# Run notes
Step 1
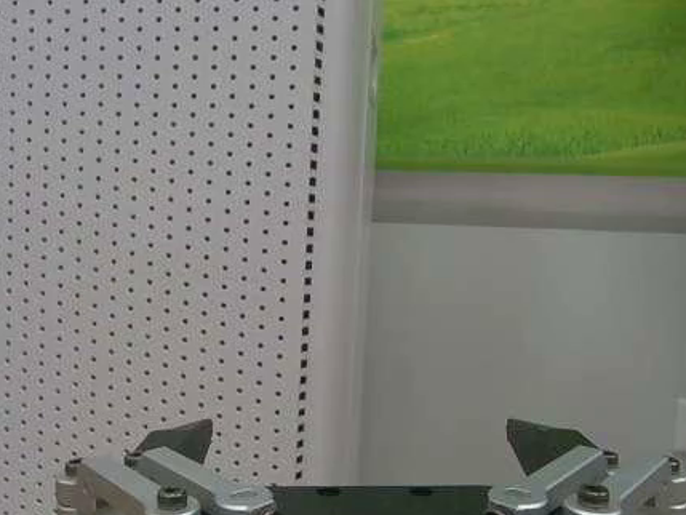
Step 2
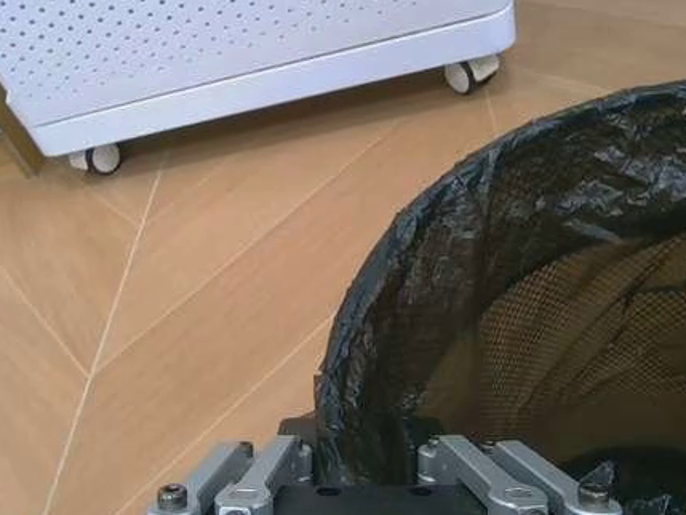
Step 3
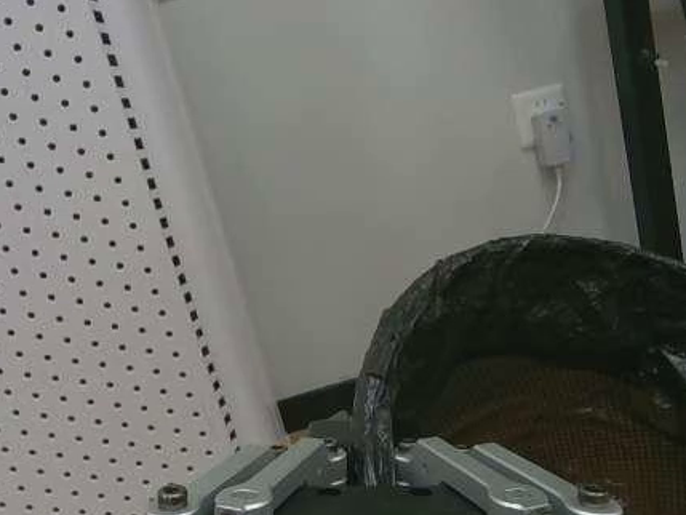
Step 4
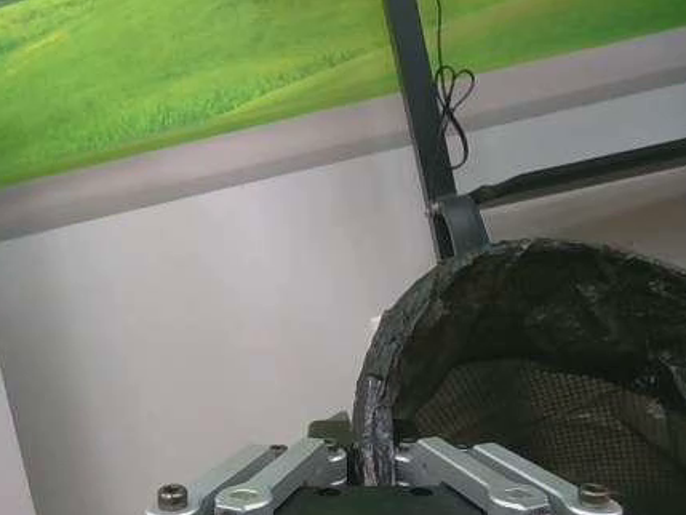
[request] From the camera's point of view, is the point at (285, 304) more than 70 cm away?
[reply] Yes
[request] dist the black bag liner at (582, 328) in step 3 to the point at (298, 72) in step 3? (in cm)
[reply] 73.3 cm
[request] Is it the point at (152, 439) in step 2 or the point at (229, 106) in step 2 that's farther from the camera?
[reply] The point at (229, 106) in step 2
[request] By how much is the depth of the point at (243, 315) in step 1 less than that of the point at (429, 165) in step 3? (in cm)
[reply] 45.4 cm
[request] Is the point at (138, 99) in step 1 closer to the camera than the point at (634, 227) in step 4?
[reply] Yes
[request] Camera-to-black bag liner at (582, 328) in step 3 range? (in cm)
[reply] 29.3 cm
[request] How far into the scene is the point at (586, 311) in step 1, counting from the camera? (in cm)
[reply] 99.0 cm
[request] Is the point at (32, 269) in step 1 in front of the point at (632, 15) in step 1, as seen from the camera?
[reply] Yes
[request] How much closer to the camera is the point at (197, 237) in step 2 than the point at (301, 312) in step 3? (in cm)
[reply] 33.3 cm
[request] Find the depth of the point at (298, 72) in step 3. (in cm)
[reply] 93.6 cm
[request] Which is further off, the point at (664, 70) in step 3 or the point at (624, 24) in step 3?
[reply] The point at (664, 70) in step 3
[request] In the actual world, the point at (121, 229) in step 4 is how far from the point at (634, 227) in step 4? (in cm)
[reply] 81.5 cm
